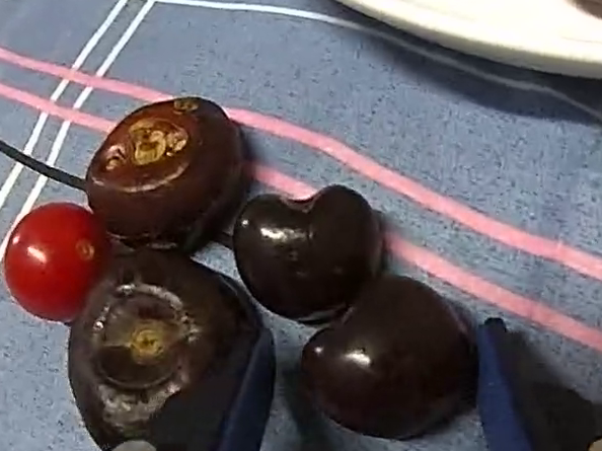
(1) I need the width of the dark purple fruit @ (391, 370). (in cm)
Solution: 3.1 centimeters
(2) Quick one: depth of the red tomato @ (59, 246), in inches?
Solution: 5.4 inches
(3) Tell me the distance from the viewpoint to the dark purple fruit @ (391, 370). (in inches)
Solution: 4.3 inches
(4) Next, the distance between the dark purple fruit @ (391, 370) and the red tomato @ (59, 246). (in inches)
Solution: 3.4 inches
